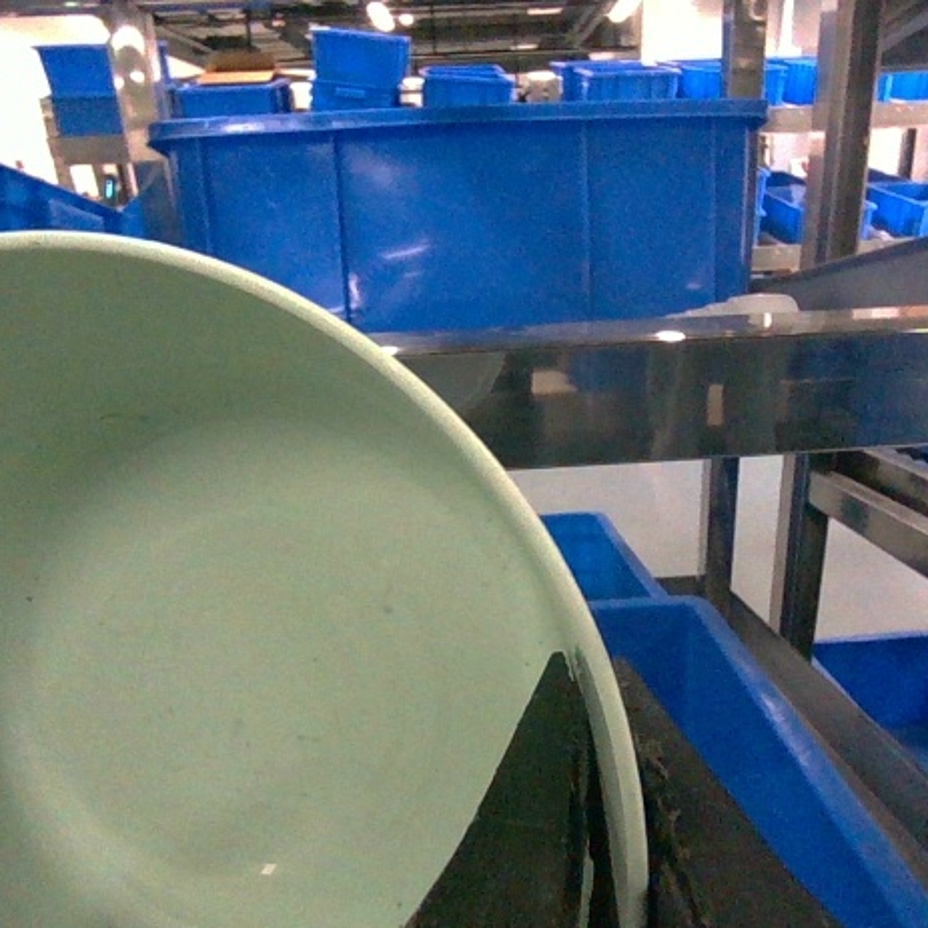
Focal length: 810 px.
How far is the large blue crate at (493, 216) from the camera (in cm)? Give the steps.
Actual size ≈ 44.9 cm
Endpoints: (184, 229), (745, 206)
Size in the image = √((745 - 184)² + (229 - 206)²) = 561 px
Distance = focal length · actual size / size in the image = 810 · 44.9 / 561 = 64.8 cm
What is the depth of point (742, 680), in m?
0.53
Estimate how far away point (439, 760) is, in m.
0.11
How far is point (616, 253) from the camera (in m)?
0.65
